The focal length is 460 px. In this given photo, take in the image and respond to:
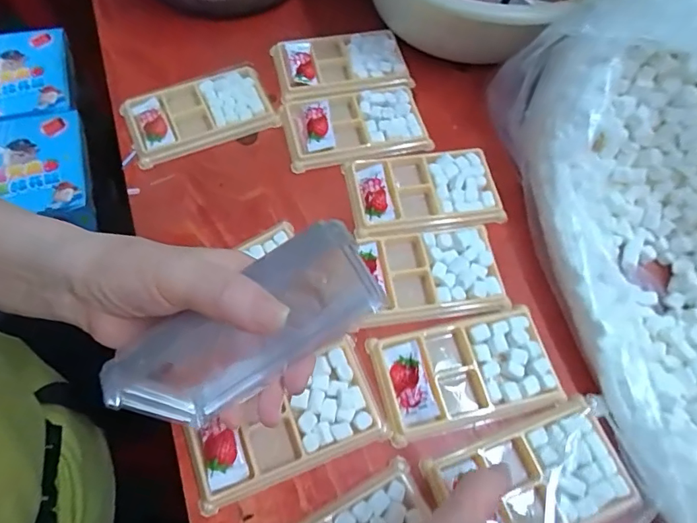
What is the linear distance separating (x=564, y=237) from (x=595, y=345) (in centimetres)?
8.7

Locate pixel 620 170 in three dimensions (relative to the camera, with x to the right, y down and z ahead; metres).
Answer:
(0.234, -0.078, 0.409)

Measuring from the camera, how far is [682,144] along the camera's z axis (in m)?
0.40

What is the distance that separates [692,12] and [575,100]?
0.306ft

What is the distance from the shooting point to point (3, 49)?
0.65 metres

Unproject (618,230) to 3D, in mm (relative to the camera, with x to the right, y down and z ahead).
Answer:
(231, -26, 406)

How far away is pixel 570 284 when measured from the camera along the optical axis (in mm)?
372

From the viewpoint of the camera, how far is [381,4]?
47.3 cm

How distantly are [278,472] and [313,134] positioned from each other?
289 mm

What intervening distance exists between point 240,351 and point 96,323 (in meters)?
0.08

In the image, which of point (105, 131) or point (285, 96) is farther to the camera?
point (105, 131)

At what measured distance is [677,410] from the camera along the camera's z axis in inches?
13.29

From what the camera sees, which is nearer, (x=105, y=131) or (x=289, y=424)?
(x=289, y=424)

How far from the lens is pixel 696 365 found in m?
0.35

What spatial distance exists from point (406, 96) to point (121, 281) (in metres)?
0.35

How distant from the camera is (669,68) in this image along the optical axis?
37.8 cm

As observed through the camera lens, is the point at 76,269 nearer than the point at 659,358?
Yes

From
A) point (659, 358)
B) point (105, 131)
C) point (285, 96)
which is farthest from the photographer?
point (105, 131)

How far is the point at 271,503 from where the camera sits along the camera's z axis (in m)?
0.32

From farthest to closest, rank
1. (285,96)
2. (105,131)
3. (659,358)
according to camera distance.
(105,131), (285,96), (659,358)

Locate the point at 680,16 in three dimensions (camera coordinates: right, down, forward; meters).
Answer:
(0.244, -0.180, 0.350)

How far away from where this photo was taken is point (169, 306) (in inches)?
8.73

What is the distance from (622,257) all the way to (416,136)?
211mm
